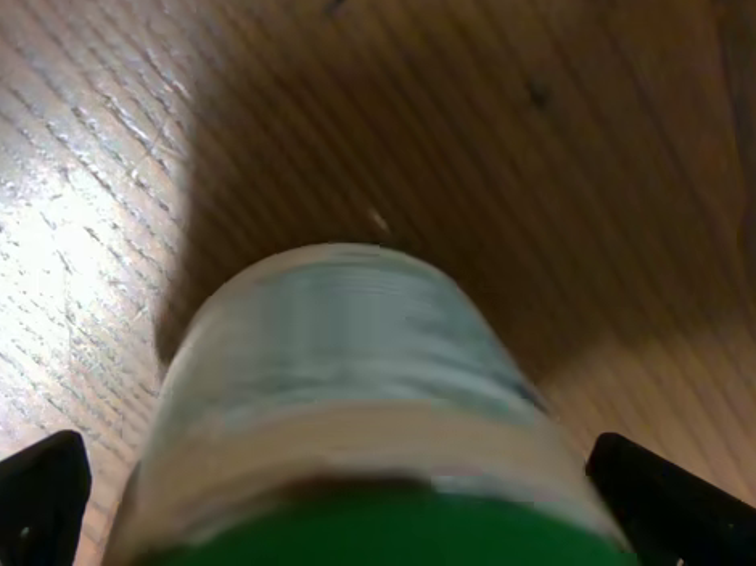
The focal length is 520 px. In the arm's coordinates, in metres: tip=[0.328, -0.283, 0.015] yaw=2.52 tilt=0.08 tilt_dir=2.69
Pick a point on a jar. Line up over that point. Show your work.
Jar: at (353, 357)
Where the gripper would land: (319, 382)
Gap right in the picture ~ 0.003 m
Gap up in the picture ~ 0.028 m
Picture right, in the arm's axes = (cos(yaw), sin(yaw)) = (cos(2.52), sin(2.52)) = (-0.813, 0.582)
Picture up, in the arm's axes = (-sin(yaw), cos(yaw)) = (-0.582, -0.813)
Move = gap right * picture right + gap up * picture up = 0.003 * (-0.813, 0.582) + 0.028 * (-0.582, -0.813) = (-0.019, -0.021) m
Target = tip + move = (0.328, -0.283) + (-0.019, -0.021) = (0.309, -0.304) m
Distance to move = sqrt((-0.019)**2 + (-0.021)**2) = 0.028 m
Lined up before moving (within 0.02 m)? 0.028 >= 0.02, so no
